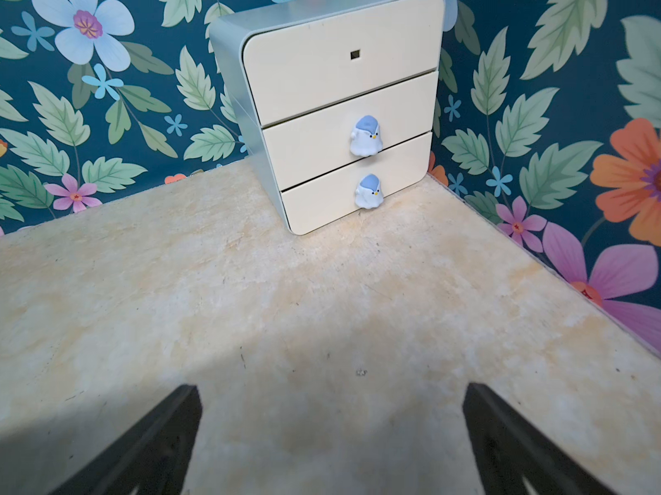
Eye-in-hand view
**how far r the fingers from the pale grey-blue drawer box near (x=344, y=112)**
Approx. 0.202 m

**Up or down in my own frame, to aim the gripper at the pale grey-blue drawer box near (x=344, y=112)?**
Up

